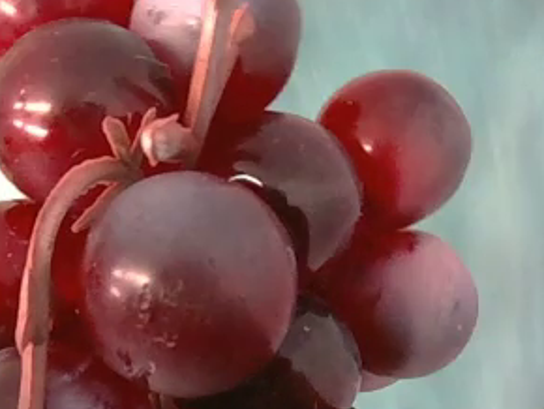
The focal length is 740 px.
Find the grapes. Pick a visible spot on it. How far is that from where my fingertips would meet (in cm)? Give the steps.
Where the fingertips would meet: at (174, 345), depth: about 14.9 cm
Grapes: at (182, 276), depth: about 6.9 cm
Ahead = object depth - fingertip depth = 6.9 - 14.9 = -8.0 cm
Right of the fingertips: about 0.4 cm
Down from the fingertips: about -1.6 cm
Straight-line distance = sqrt(ahead^2 + right^2 + down^2) = sqrt((-8.0)^2 + 0.4^2 + (-1.6)^2) = 8.2 cm
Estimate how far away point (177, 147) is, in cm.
8.5
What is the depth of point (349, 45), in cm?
33.7
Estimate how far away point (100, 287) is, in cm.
7.2
